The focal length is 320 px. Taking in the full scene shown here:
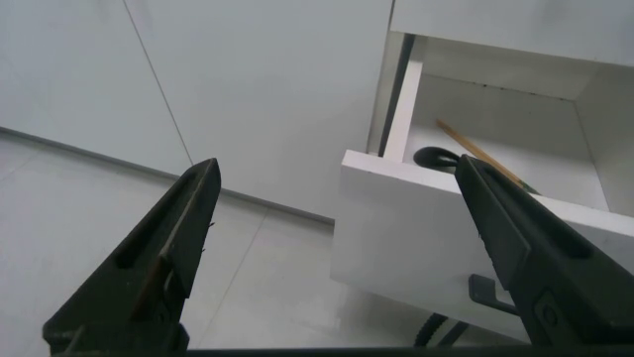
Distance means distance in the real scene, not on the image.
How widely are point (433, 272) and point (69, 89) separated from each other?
0.73 m

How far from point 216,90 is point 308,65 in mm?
171

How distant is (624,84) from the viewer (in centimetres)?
43.3

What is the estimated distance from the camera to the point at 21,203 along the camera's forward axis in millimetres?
841

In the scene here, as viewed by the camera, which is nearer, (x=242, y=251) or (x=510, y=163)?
(x=510, y=163)

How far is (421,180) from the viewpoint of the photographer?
0.782ft

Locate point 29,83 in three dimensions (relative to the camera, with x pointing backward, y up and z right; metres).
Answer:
(-0.655, 0.198, -0.582)

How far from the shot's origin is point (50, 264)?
0.75m

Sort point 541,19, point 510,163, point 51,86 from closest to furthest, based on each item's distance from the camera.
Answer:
point 541,19, point 510,163, point 51,86

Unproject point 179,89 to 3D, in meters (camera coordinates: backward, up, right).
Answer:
(-0.547, 0.155, -0.229)

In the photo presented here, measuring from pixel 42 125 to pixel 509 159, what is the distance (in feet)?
3.22

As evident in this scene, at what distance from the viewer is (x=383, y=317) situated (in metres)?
0.69

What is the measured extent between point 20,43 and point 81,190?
0.41 meters

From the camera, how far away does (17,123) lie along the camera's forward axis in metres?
0.79

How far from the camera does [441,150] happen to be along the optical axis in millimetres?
459

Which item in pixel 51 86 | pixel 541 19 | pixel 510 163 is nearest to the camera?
pixel 541 19

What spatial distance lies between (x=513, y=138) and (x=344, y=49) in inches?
11.82

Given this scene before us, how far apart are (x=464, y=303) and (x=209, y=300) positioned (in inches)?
21.39

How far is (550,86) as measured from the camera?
538 mm

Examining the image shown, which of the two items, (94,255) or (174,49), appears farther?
(94,255)

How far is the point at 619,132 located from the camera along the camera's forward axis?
0.42 metres

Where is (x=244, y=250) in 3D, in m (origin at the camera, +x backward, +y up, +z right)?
(-0.768, -0.163, -0.169)

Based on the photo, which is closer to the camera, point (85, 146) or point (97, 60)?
point (97, 60)
